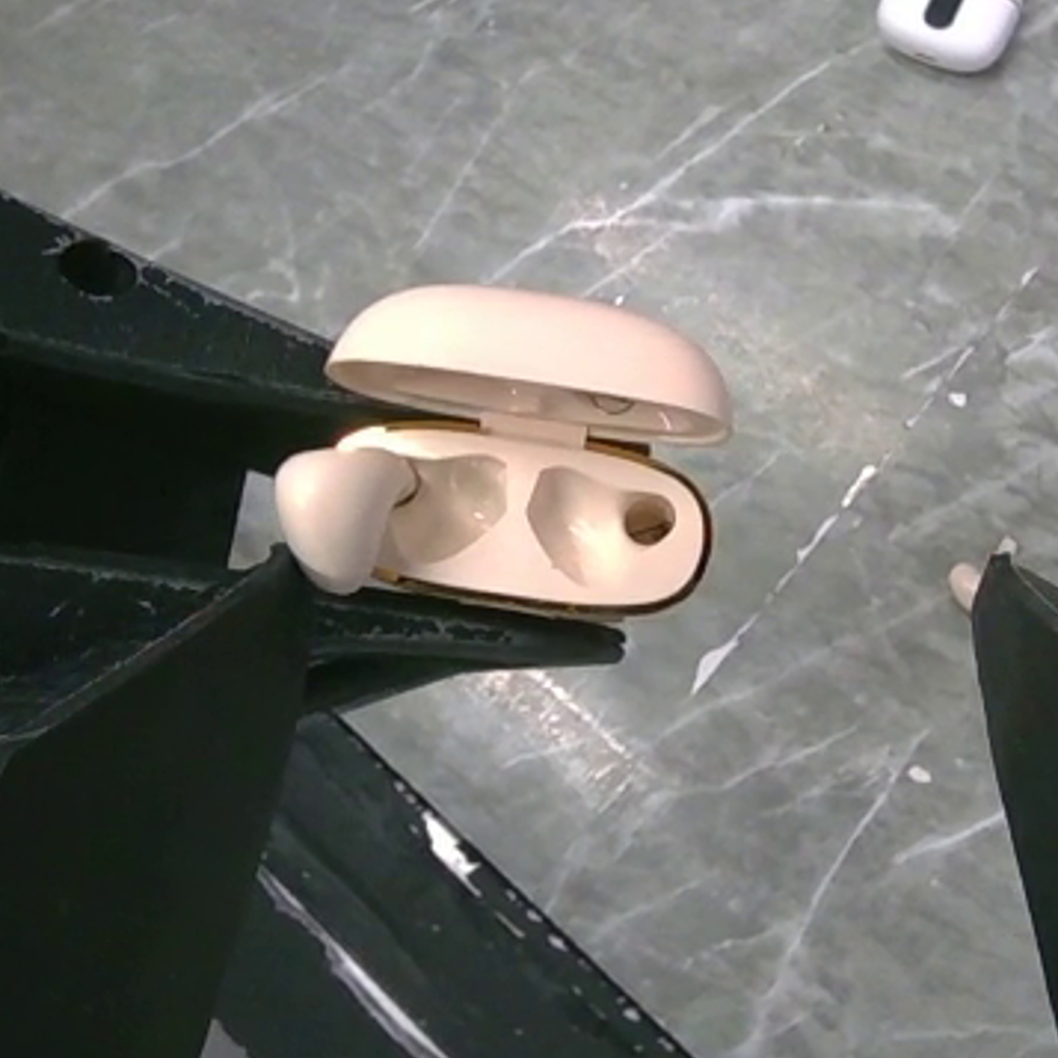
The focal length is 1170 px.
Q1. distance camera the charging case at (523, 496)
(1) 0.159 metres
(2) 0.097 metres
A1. 1

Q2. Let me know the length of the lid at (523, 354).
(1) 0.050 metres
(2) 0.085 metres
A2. 1

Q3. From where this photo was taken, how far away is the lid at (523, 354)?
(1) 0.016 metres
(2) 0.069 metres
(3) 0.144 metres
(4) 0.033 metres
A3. 3

